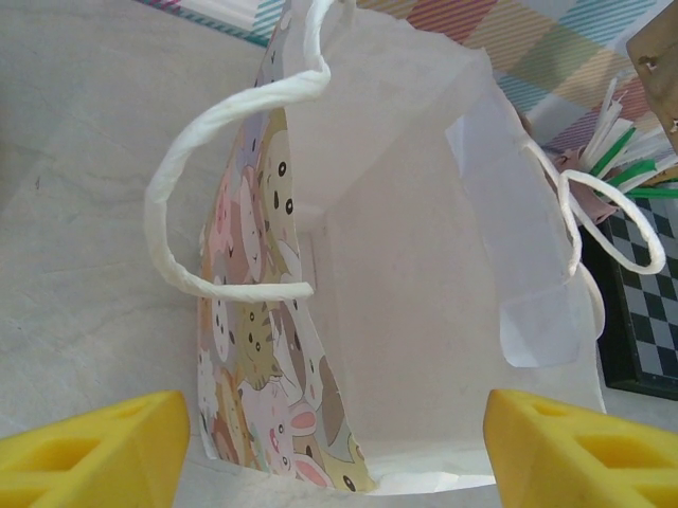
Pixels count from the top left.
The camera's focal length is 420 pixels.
- the bag at (x=443, y=270) offset from gripper (L/R) (millimetres): 73 right
- the bag at (x=443, y=270) forward separation from the jaw tips along the approach axis (millimetres): 175
